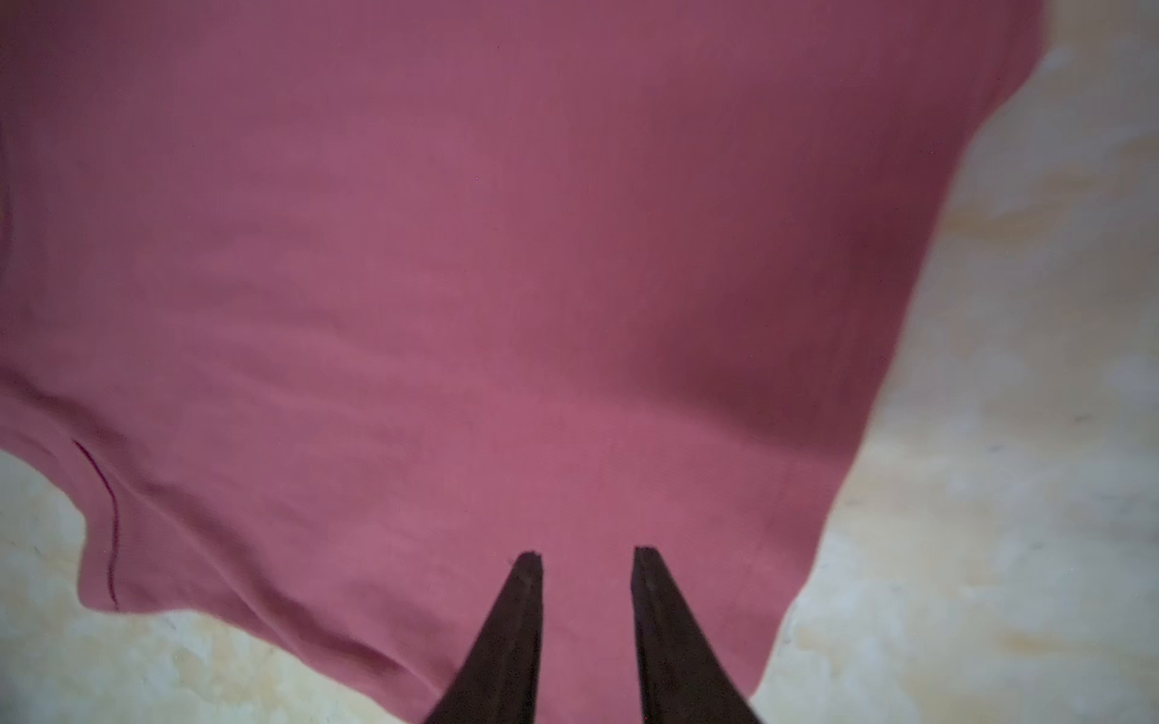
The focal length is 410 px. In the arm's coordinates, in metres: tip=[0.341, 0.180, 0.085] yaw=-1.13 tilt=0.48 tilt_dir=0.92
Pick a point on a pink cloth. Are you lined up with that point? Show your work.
Pink cloth: pixel (453, 285)
Where the gripper would land: (620, 486)
Offset right in the picture ≈ -0.064 m
Offset up in the picture ≈ 0.072 m
Picture right, in the arm's axes = (cos(yaw), sin(yaw)) = (cos(-1.13), sin(-1.13)) = (0.427, -0.904)
Picture up, in the arm's axes = (-sin(yaw), cos(yaw)) = (0.904, 0.427)
Move = offset right × picture right + offset up × picture up = -0.064 × (0.427, -0.904) + 0.072 × (0.904, 0.427) = (0.038, 0.089) m
Target = tip + move = (0.341, 0.180) + (0.038, 0.089) = (0.379, 0.269) m
Distance to move = √(0.038² + 0.089²) = 0.097 m
Lined up (within 0.02 m)? 0.097 ≥ 0.02, so no
